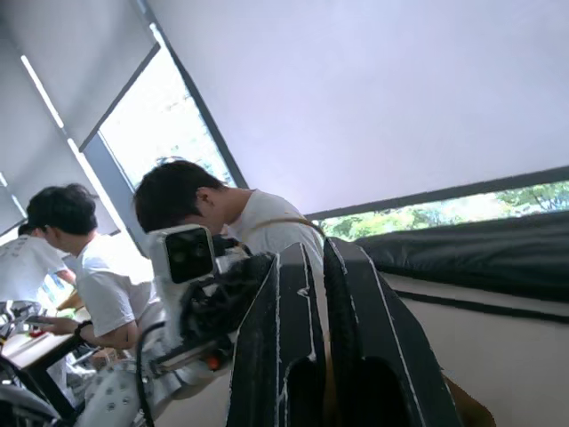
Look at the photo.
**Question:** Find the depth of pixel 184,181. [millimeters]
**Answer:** About 840 millimeters.

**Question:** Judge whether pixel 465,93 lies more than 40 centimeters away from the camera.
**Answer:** Yes.

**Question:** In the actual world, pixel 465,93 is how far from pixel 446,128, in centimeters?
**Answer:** About 7.7 centimeters.

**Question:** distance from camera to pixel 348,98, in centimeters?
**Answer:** About 81.0 centimeters.

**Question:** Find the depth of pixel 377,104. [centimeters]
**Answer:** About 77.1 centimeters.

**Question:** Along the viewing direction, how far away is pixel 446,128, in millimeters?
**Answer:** About 697 millimeters.

